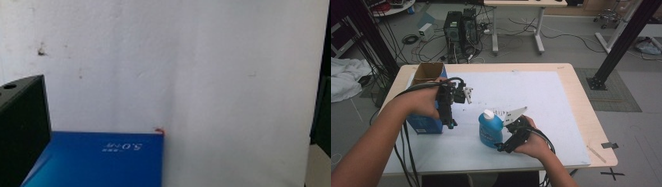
Measure how far the point at (69, 170) and the point at (299, 29) are from each other. Give it in inches. Digits only.
=> 8.9
From the camera, how far is the point at (229, 132) in inches? Digits only.
=> 10.8
Which has the larger depth value, the point at (69, 170) or the point at (304, 57)?
=> point at (304, 57)
is the camera less than 20 inches away from the point at (187, 34)
Reply YES or NO.
=> YES
please estimate depth for the point at (167, 11)
Give it in inches. Digits only.
=> 9.5
Give me the depth of the point at (299, 29). Give it in inches. Digits only.
=> 9.6
Depth to the point at (223, 1), please. Give it in inches. Digits only.
=> 9.4
Estimate the true distance between the point at (187, 34) and the point at (229, 132). Give it in inches. Digits only.
=> 4.1
